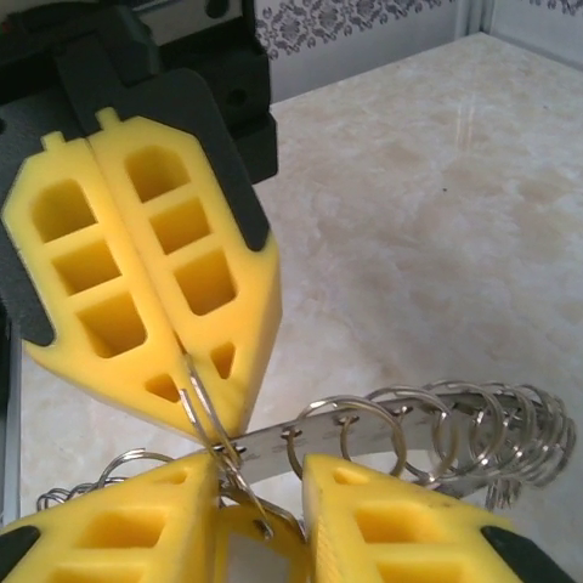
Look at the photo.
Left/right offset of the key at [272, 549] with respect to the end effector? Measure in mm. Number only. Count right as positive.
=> 2
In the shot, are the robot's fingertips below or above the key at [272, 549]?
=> above
